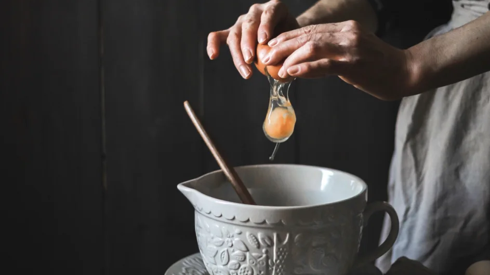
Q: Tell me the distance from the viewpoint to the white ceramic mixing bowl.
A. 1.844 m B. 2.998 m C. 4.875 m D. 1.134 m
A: D
